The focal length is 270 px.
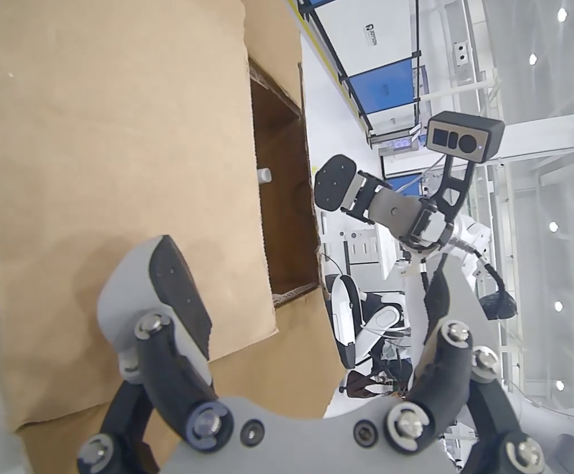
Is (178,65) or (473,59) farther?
(473,59)

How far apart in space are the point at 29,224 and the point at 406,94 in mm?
5062

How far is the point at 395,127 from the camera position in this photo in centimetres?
524.3

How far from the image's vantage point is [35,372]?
96mm

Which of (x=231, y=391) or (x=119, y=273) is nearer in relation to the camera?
(x=119, y=273)

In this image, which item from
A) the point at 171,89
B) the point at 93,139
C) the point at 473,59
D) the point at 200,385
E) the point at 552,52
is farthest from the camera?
the point at 473,59

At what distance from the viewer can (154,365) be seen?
7.2 centimetres

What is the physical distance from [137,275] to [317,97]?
131.48 inches

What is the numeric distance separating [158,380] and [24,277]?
0.229ft

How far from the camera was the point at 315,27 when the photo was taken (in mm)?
2897

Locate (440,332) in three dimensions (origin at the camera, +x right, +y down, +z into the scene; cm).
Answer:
(4.6, 2.9, 7.6)

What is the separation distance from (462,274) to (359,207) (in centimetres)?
19.6

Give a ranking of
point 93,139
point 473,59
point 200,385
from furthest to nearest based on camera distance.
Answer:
point 473,59
point 93,139
point 200,385

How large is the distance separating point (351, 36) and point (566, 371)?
699.8cm

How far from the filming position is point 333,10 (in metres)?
2.660

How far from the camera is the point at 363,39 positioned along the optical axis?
3.069 metres

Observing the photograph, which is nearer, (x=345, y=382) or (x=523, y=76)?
(x=345, y=382)

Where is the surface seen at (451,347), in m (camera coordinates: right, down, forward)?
(0.047, 0.031, 0.071)

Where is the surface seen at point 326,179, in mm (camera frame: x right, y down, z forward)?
(41, -60, 278)

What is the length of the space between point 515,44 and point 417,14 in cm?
347.6

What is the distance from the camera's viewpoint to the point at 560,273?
15.018 ft

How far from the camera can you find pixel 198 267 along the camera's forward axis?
15.5 centimetres

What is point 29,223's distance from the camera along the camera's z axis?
99mm
